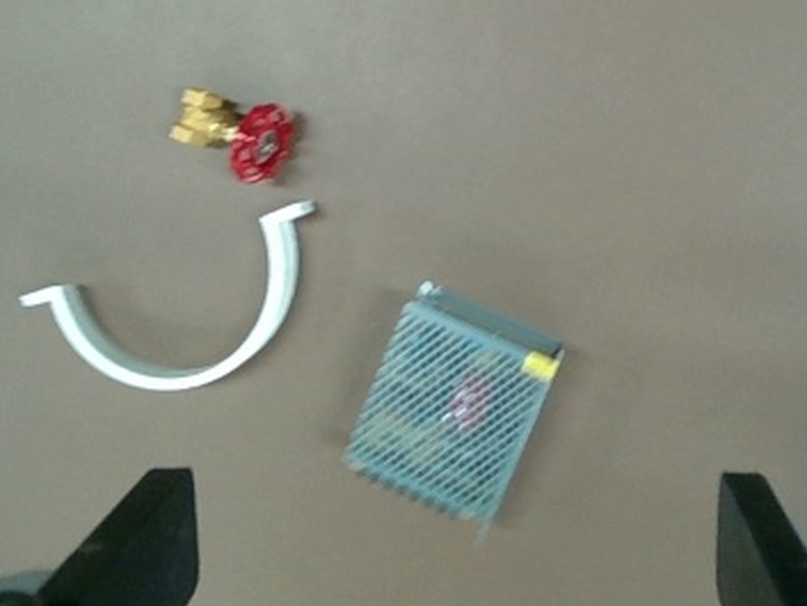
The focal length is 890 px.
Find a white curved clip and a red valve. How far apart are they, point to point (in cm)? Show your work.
White curved clip: pixel (179, 378), depth: about 57.2 cm
Red valve: pixel (252, 140), depth: about 53.7 cm
Difference in the image plane: about 16.3 cm
Depth difference = 57.2 - 53.7 = 3.5 cm
Straight-line distance = sqrt(difference in the image plane^2 + depth difference^2) = sqrt(16.3^2 + 3.5^2) = 16.7 cm
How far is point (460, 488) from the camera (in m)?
0.55
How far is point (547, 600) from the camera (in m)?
0.58
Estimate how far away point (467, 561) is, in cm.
58.3
